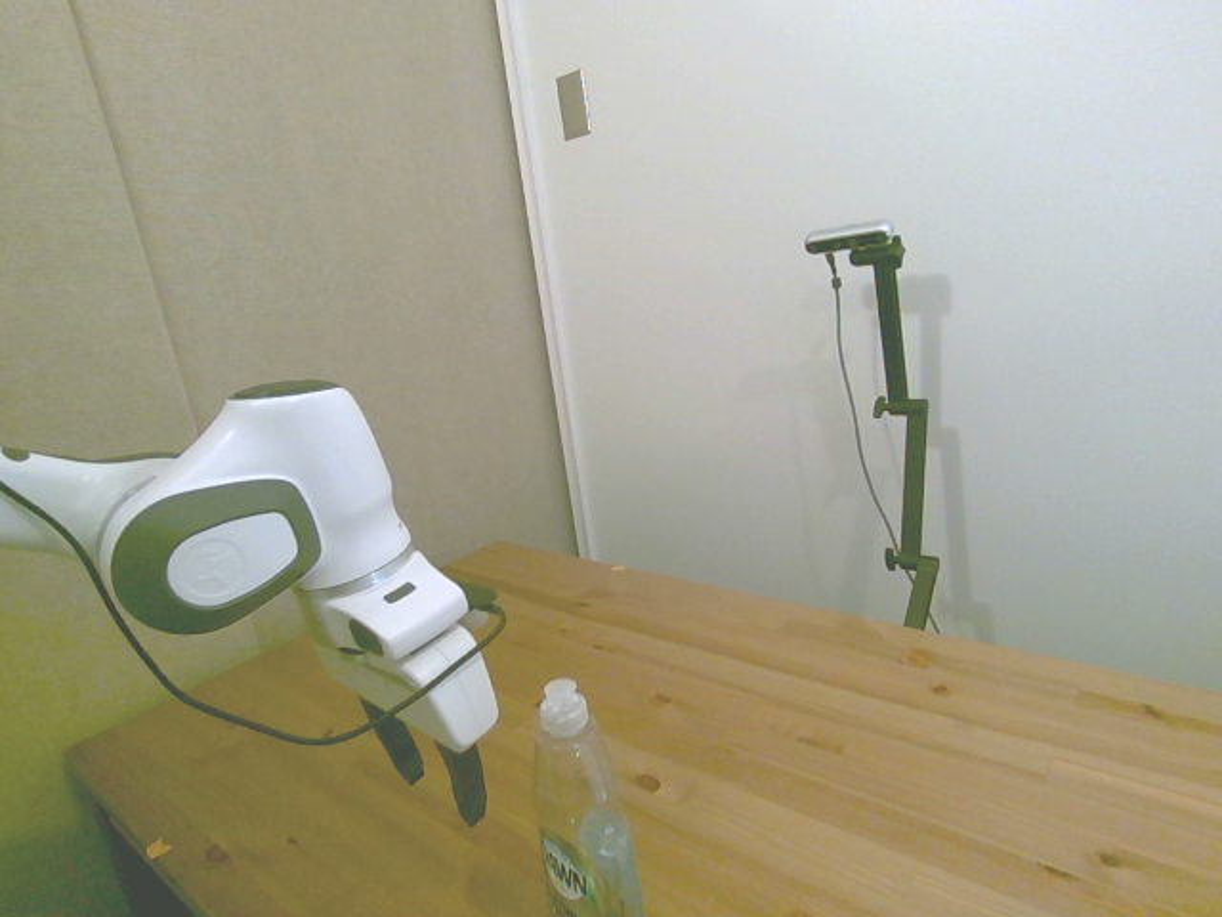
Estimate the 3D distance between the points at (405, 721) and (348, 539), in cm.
20.7
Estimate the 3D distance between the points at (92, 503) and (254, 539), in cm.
14.0
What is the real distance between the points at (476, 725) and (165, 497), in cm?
23.6
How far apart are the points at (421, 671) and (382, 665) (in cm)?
7.5
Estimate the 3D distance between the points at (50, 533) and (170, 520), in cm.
13.0
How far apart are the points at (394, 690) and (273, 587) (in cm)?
13.1
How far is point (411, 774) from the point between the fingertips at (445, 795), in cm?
4.1
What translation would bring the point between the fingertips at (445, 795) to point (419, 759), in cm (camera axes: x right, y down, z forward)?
-2.8, -1.8, 2.7
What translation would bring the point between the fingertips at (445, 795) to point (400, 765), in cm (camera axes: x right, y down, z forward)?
-4.1, -1.9, 1.4
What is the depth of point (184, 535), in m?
0.41
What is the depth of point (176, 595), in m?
0.41
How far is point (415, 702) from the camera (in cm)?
51.2
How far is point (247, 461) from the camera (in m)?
0.45
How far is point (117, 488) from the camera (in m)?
0.48
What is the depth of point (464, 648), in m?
0.49
